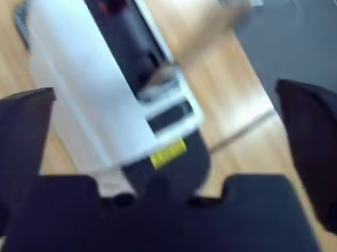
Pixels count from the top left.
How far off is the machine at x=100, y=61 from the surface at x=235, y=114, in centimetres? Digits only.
38.6
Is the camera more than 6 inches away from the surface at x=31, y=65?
yes
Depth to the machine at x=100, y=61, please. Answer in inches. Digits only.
10.4
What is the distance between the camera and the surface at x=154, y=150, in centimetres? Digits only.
27.1
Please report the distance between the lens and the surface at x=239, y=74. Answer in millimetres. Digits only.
621
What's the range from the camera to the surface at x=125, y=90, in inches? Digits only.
10.4
